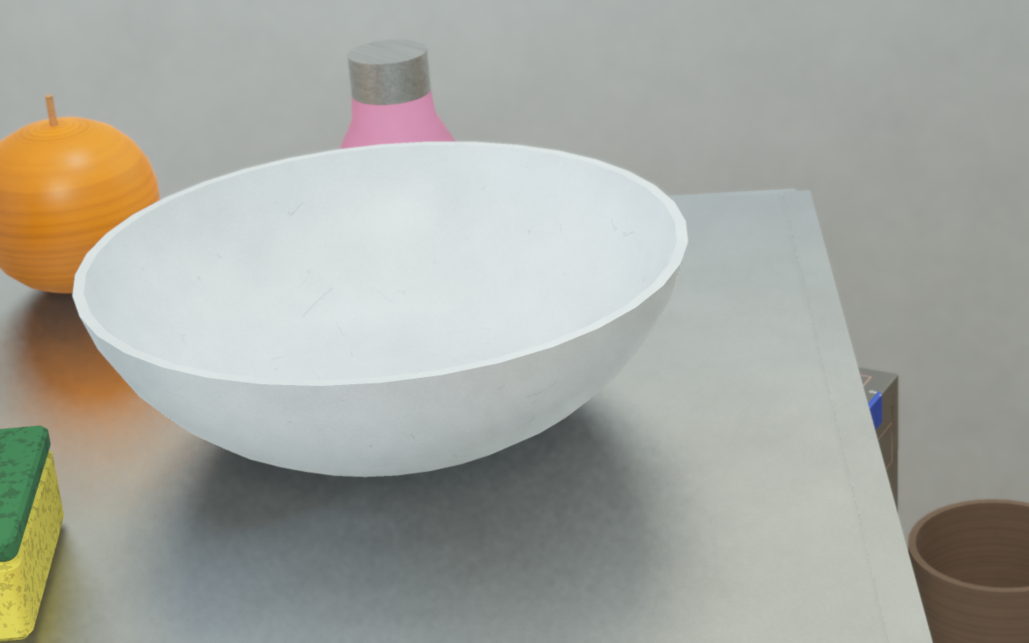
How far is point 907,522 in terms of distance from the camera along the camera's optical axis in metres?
1.296

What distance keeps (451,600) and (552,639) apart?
0.031 meters

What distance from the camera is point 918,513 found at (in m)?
1.292

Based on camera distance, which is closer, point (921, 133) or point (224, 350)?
point (224, 350)

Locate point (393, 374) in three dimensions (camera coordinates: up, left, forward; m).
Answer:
(-0.016, 0.036, 0.624)

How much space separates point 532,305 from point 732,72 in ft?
1.906

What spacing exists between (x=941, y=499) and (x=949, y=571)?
40.3cm

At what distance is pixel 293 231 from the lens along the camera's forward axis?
0.659 metres

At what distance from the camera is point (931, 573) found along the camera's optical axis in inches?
32.80

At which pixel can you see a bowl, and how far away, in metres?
(384, 301), 0.656 metres

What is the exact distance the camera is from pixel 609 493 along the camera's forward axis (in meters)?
0.558

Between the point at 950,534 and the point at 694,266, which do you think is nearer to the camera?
the point at 694,266

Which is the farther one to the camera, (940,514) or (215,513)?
(940,514)

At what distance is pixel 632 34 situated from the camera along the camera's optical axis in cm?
119.5

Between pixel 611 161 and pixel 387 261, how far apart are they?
581 millimetres

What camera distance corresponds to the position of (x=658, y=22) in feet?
3.901

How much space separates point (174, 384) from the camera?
20.92 inches

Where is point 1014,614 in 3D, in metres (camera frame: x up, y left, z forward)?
(-0.114, -0.195, 0.821)
